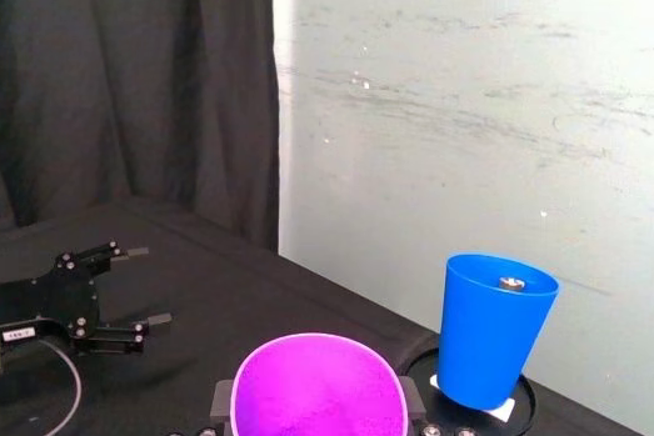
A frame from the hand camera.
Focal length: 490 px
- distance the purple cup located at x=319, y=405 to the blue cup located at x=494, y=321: 14.9 centimetres.
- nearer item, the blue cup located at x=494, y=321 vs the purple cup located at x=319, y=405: The purple cup.
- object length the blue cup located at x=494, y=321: 9.5 centimetres.
